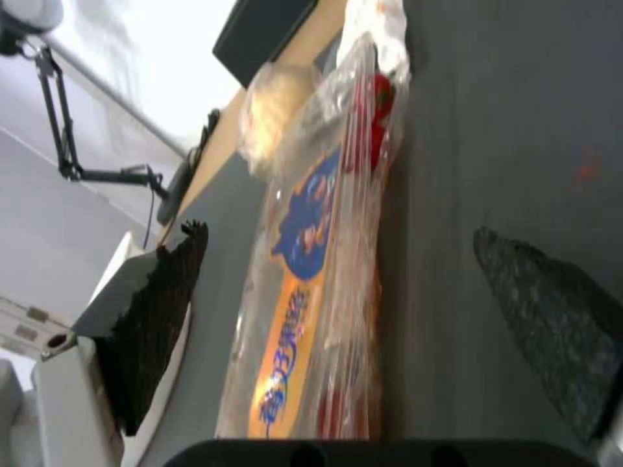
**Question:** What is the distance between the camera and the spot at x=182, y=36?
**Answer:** 75.2 cm

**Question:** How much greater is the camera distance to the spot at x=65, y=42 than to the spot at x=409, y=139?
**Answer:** 62.7 cm

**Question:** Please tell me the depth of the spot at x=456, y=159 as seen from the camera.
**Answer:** 17.4 cm

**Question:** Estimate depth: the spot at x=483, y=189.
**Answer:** 15.5 cm

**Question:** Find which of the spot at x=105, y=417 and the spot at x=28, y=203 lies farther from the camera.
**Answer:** The spot at x=28, y=203

